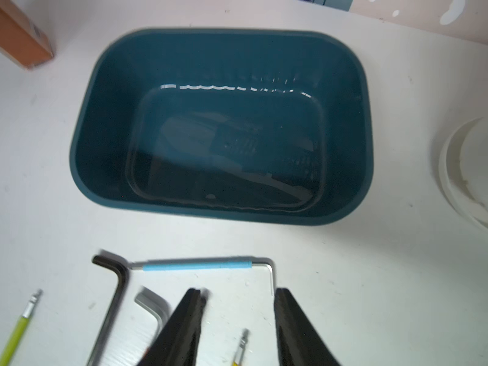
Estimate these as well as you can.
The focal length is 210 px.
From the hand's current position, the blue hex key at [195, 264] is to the left.
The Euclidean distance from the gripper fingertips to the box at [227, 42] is 21.7 cm.
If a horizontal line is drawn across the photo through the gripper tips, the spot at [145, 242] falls above it.
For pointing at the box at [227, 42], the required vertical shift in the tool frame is up.
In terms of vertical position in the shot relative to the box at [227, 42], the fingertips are further down.
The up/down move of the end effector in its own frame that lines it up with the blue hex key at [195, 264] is 7.4 cm down.
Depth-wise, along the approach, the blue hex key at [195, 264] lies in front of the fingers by 8.7 cm.
